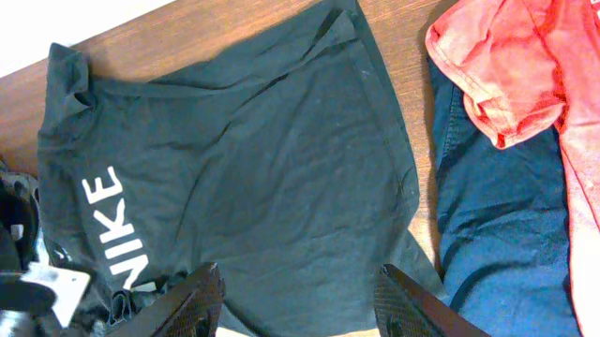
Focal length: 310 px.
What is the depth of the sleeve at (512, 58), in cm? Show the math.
Actual size ≈ 10.3 cm
Edge pixels: (463, 90), (542, 39)
Size in pixels = √((542 - 463)² + (90 - 39)²) = 94 px
Depth = focal length · actual size / size in pixels = 310 · 10.3 / 94 = 34.0 cm
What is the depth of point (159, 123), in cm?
50.8
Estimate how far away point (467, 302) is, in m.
0.366
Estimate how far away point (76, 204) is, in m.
0.558
